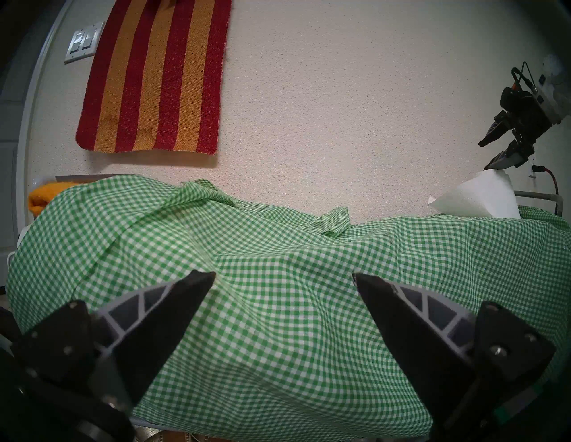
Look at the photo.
Prompt: I'm trying to tell which is farther from the camera, the spot at [79, 253] or the spot at [272, 236].
Response: spot at [272, 236]

Prompt: Which of the spot at [152, 212] or the spot at [305, 190] is the shorter distance from the camera?
Response: spot at [152, 212]

Prompt: At what distance from the camera does the spot at [271, 120] appear? [mm] Just the number.
Response: 494

Prompt: distance camera the spot at [166, 86]
[mm] Just the number.
Response: 452

